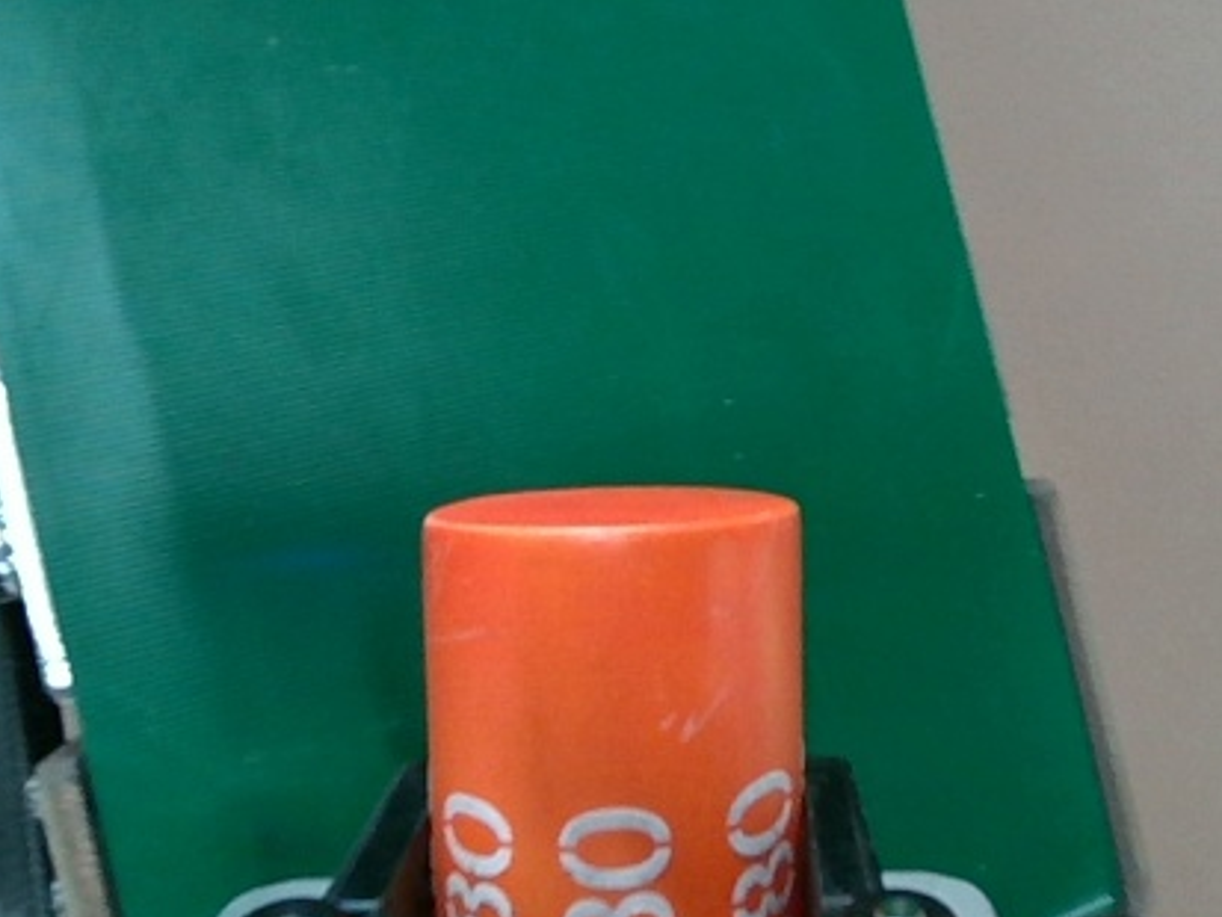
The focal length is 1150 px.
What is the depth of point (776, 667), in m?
0.130
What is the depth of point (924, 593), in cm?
18.7
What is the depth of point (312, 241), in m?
0.170
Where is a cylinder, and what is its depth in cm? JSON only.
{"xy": [613, 628], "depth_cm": 12.1}
